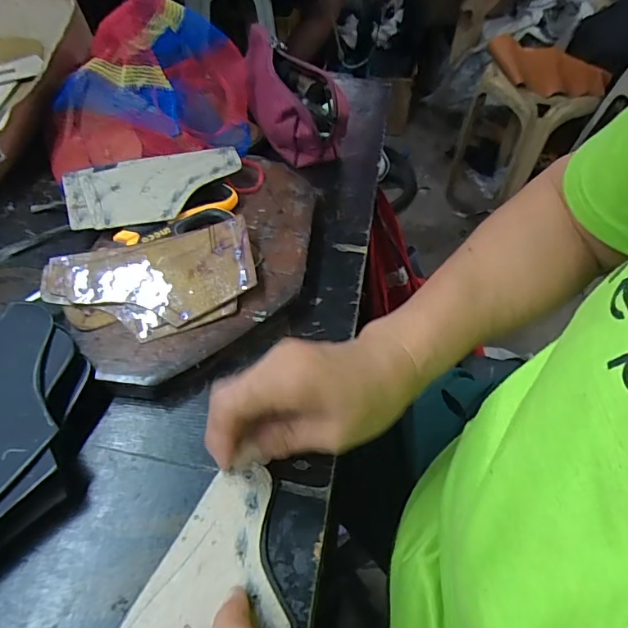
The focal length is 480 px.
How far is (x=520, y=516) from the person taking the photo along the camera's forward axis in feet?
0.705

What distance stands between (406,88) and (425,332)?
5.362ft

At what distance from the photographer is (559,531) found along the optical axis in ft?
0.649

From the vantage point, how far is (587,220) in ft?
0.978

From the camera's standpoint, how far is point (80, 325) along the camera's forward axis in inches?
13.50

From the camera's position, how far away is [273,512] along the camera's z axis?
285mm

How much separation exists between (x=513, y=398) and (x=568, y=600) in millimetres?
112

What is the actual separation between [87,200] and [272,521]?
0.306 metres

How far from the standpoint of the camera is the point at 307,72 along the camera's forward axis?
511mm

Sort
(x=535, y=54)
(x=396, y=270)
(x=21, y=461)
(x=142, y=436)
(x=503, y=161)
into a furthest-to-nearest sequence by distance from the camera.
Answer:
(x=503, y=161)
(x=535, y=54)
(x=396, y=270)
(x=142, y=436)
(x=21, y=461)

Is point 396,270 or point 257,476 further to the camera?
point 396,270

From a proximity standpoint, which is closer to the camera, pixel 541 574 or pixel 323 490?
pixel 541 574

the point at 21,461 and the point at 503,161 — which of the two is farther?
the point at 503,161

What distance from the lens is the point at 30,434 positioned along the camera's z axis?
0.895 ft

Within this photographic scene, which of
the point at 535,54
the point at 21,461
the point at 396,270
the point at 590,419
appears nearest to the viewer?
the point at 590,419

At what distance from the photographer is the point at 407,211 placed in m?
1.626

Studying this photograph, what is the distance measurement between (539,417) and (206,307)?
0.751ft

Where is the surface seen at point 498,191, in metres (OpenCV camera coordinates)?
(0.638, -0.425, 1.656)

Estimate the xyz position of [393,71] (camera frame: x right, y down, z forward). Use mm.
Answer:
(289, -875, 1724)

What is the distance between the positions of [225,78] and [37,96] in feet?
0.587

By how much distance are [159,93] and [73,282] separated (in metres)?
0.217

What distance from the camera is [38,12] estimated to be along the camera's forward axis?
1.961 feet

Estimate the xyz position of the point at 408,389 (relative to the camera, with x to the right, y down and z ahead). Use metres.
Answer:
(0.057, 0.045, 0.288)
